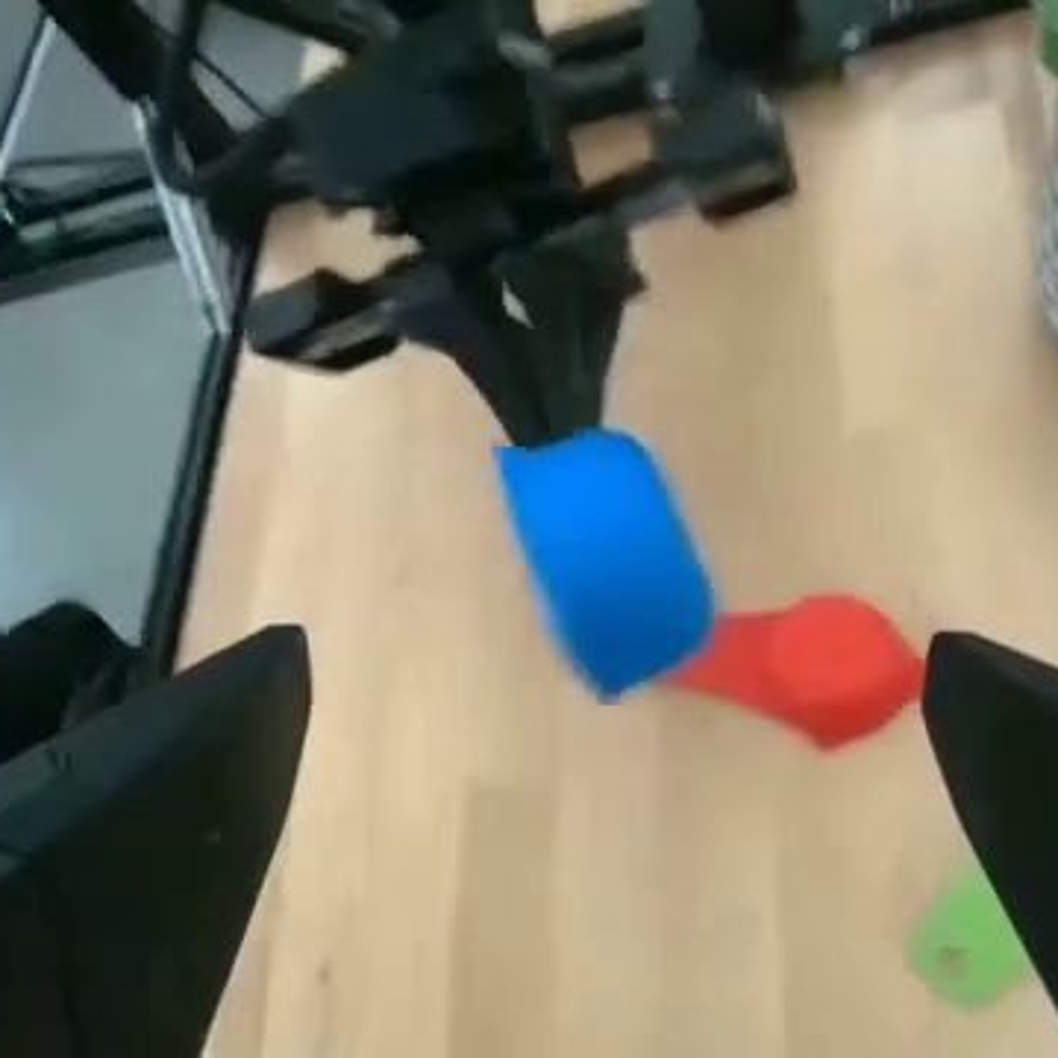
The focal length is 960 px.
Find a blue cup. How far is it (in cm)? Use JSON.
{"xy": [621, 577], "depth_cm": 20.6}
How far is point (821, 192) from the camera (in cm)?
51.5
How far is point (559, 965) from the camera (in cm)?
40.1
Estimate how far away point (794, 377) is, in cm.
47.5
